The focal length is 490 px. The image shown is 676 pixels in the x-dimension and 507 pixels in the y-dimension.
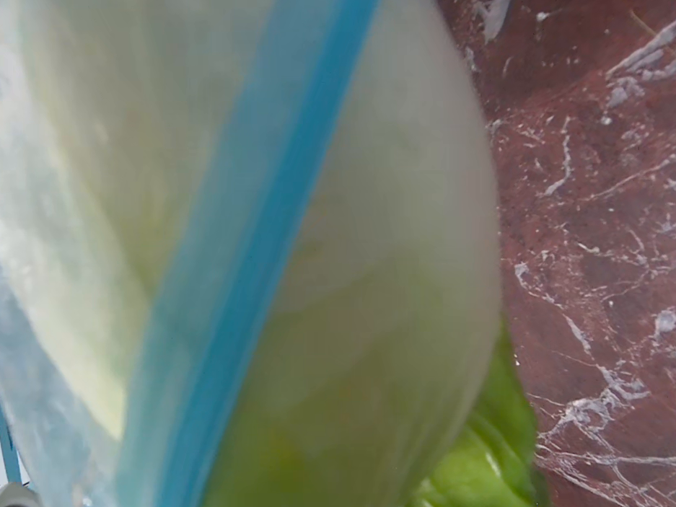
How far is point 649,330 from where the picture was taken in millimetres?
235

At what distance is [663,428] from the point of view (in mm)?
265

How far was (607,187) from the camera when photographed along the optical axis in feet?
0.675

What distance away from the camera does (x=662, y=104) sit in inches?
6.90

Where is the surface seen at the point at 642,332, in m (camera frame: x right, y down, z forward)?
(0.138, 0.034, 0.237)

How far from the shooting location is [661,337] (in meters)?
0.231

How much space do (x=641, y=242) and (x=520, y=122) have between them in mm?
66

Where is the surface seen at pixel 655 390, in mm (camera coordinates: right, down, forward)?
(154, 63, 254)

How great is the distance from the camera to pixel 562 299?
0.845ft

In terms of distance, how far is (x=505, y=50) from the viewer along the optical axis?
0.653 ft

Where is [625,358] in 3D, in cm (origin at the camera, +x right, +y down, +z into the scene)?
(14.0, 4.9, 25.3)

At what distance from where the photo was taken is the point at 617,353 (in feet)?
0.837

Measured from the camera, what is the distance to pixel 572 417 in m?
0.311
